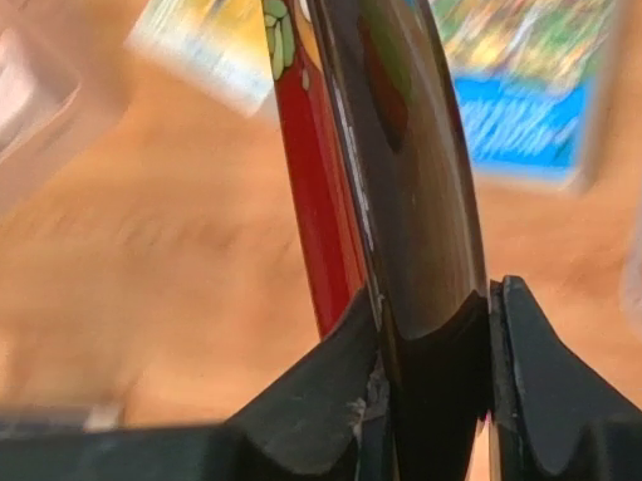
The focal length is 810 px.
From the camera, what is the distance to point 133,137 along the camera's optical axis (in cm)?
56.1

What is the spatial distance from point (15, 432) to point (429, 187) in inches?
19.07

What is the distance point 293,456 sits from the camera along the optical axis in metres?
0.07

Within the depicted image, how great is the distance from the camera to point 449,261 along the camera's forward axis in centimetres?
11.6

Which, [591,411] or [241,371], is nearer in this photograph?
[591,411]

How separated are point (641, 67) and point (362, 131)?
1.128 ft

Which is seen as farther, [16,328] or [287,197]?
[16,328]

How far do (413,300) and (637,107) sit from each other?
335mm

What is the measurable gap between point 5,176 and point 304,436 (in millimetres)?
539

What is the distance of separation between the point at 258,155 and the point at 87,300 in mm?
150

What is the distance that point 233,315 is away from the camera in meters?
0.50

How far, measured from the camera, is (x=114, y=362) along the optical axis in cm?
53.5

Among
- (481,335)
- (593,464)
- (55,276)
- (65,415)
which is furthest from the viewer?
(55,276)

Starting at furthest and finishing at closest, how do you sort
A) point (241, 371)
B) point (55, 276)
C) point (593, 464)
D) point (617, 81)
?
point (55, 276) → point (241, 371) → point (617, 81) → point (593, 464)

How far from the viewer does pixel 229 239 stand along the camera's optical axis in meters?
0.51

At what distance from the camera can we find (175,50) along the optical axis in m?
0.53

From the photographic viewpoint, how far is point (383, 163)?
4.29 inches

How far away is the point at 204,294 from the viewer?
511mm

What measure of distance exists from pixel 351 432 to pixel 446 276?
0.04m

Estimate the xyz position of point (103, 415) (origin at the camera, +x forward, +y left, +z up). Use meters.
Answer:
(0.528, 0.129, -0.106)

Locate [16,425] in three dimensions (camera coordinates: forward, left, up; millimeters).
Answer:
(542, 184, -113)

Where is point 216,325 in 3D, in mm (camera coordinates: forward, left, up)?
(503, 59, -50)

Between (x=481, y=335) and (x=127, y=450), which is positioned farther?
(x=481, y=335)
